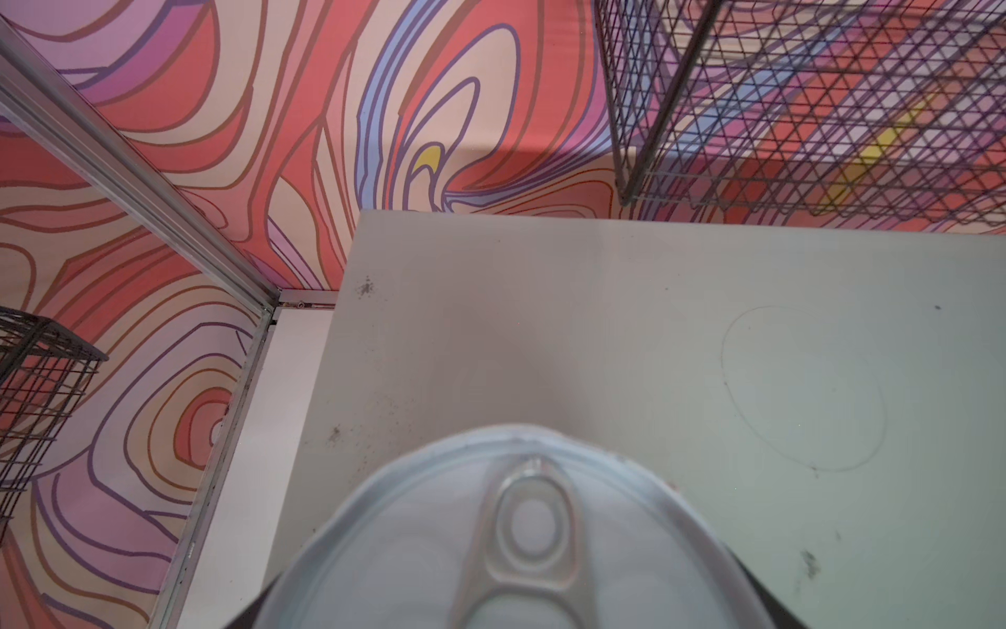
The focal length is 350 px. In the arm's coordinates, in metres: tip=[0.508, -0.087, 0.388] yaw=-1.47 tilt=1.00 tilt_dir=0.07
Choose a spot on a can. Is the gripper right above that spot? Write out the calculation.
Can: pixel (511, 527)
Spot straight below the gripper: (500, 515)
Offset right in the picture: about 0.001 m
Offset up in the picture: about -0.003 m
Picture right, in the arm's axes = (cos(yaw), sin(yaw)) = (cos(-1.47), sin(-1.47)) = (0.101, -0.995)
Picture up, in the arm's axes = (-sin(yaw), cos(yaw)) = (0.995, 0.101)
Move = offset right * picture right + offset up * picture up = 0.001 * (0.101, -0.995) + (-0.003) * (0.995, 0.101) = (-0.003, -0.001) m
Goal = tip + move = (0.508, -0.087) + (-0.003, -0.001) = (0.505, -0.088) m
Distance to move = sqrt((-0.003)^2 + (-0.001)^2) = 0.003 m
Lined up (within 0.02 m)? 0.003 < 0.02, so yes
